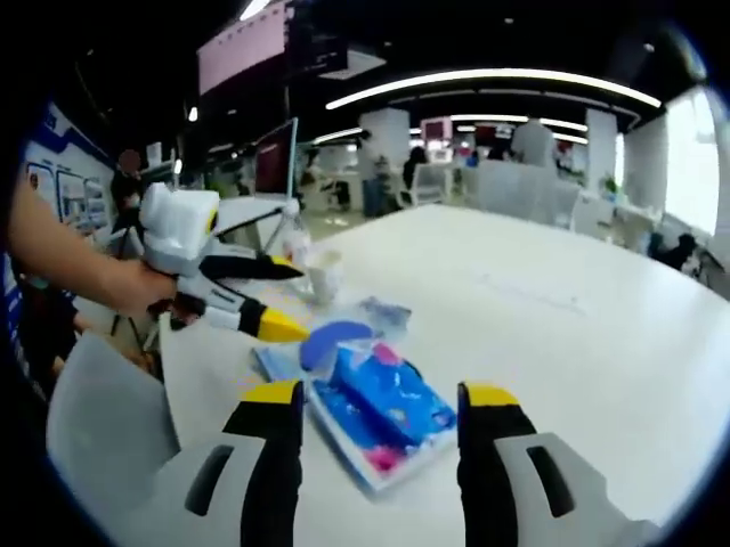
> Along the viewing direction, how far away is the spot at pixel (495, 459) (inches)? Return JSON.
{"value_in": 1.9}
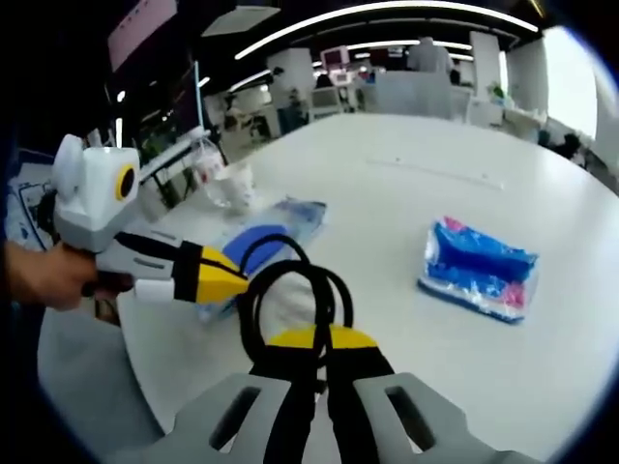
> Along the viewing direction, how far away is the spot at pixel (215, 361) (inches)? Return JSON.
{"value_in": 6.3}
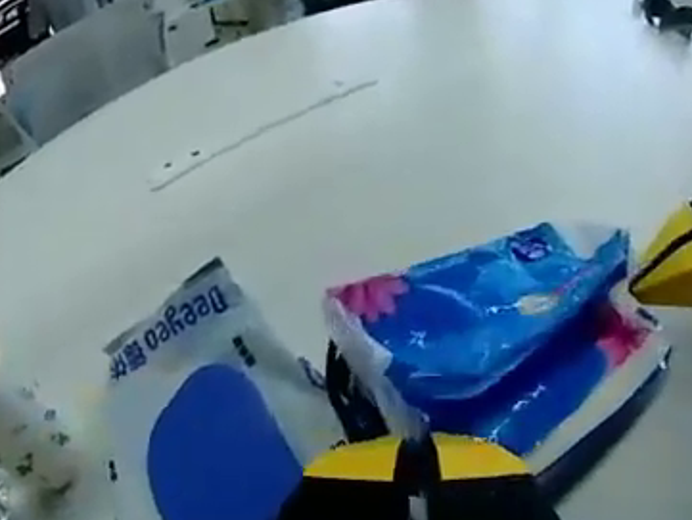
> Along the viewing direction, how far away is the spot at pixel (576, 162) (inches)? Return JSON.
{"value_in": 11.2}
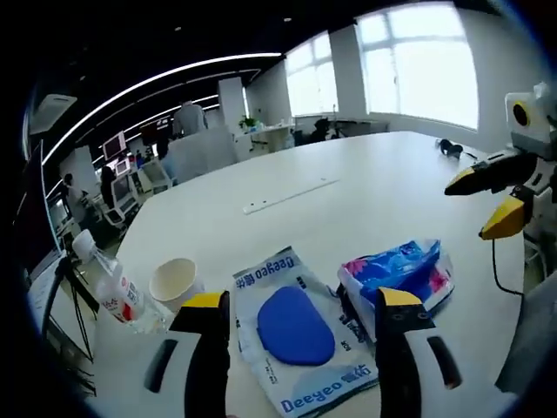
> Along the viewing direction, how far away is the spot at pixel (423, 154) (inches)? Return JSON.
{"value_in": 29.0}
